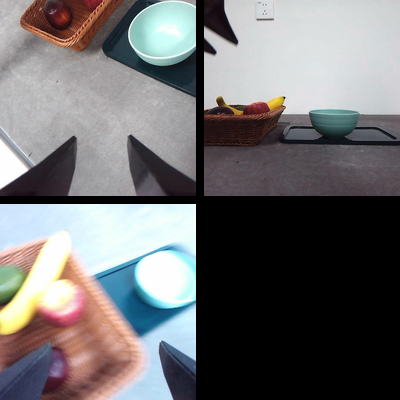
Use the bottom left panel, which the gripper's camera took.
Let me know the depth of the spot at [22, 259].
35.6 centimetres
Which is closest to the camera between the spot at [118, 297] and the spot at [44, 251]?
the spot at [44, 251]
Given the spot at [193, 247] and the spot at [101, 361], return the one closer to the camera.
the spot at [101, 361]
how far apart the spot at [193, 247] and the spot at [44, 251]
39.2 centimetres
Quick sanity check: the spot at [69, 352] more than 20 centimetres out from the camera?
yep
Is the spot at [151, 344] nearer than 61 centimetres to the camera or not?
yep
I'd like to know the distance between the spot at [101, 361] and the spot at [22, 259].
23.2 centimetres
